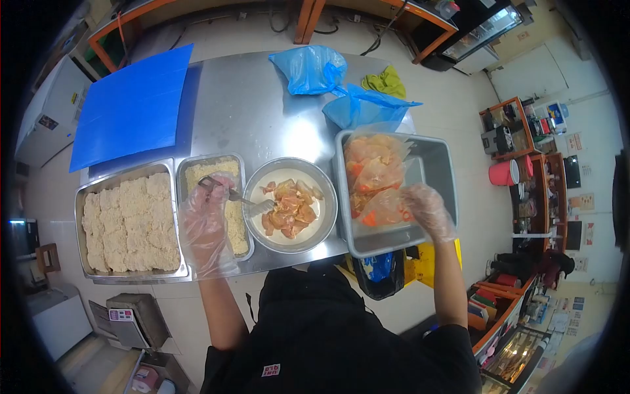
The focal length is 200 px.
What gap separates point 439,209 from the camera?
0.392 m

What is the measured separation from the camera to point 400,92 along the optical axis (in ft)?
2.509

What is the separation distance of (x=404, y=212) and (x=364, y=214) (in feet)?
0.346

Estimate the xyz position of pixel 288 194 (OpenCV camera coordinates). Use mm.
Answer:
(-89, -13, 552)

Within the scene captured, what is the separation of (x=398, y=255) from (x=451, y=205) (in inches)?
22.55

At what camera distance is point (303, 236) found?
21.80 inches

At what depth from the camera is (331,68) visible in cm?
57.2

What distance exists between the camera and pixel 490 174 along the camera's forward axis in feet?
7.905

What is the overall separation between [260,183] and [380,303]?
1.866 meters

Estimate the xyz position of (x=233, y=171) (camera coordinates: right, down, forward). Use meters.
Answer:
(-0.259, -0.084, 0.561)

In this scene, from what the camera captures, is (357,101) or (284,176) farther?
(284,176)

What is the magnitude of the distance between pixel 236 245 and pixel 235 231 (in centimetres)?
4.0

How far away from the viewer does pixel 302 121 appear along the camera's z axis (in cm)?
64.5

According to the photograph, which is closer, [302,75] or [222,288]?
[222,288]

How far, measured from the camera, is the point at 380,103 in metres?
0.489

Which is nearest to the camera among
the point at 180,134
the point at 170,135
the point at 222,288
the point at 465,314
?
the point at 222,288

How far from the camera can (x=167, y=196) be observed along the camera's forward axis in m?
0.458

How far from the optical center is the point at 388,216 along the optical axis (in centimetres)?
52.0

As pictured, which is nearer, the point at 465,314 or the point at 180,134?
the point at 465,314

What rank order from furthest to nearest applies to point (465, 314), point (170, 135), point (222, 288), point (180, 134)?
1. point (180, 134)
2. point (170, 135)
3. point (465, 314)
4. point (222, 288)

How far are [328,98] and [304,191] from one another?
14.81 inches

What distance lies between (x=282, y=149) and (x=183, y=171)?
0.324 meters

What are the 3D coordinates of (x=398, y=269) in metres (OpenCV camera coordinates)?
(0.467, 0.419, 1.101)
